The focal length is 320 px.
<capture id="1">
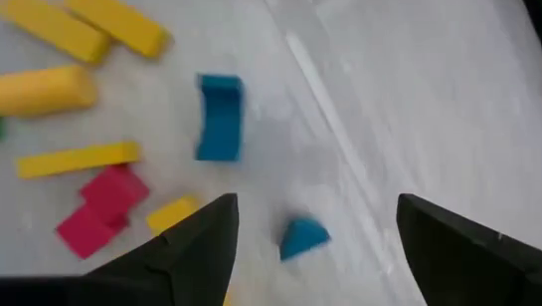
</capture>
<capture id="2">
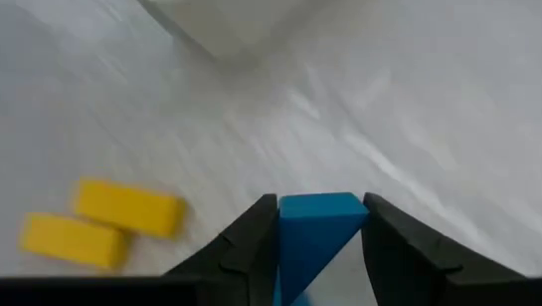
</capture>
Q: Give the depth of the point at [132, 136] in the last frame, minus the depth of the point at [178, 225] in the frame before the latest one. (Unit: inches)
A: 6.3 inches
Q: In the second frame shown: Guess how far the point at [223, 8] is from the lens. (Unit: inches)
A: around 7.6 inches
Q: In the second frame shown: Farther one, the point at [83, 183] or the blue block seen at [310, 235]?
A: the point at [83, 183]
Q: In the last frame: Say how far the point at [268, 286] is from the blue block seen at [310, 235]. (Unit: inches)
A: around 0.8 inches
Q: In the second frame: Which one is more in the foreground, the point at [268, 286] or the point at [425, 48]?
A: the point at [268, 286]
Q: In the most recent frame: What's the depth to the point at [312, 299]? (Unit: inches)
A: around 7.0 inches
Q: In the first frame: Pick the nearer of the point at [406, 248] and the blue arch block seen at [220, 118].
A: the point at [406, 248]
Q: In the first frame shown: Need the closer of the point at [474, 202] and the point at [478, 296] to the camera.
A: the point at [478, 296]
